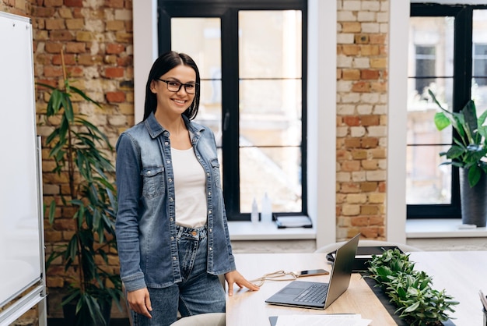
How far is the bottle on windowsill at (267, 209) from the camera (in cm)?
450.8
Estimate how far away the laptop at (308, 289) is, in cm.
227.5
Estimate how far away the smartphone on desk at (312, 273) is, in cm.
263.1
